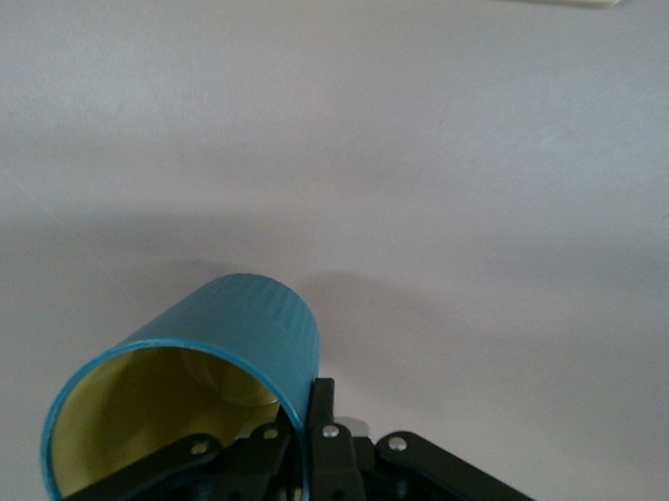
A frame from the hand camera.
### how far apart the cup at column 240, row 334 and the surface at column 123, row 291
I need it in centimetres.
Roughly 20.2 cm

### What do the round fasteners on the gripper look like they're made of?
Shiny metal

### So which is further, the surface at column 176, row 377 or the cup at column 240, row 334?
The surface at column 176, row 377

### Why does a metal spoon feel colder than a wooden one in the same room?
Metal conducts heat away from your hand faster than wood does, so it feels colder even at the same temperature.

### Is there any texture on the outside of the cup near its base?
Yes, there is a row of short ridges around the outside near its base.

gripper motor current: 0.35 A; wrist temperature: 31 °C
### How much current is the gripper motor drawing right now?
The gripper motor is drawing 0.35 A.

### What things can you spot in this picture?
I can see a cup, black gripper fingers with metal screws, a pale surface, and part of a light-coloured object at the top edge.

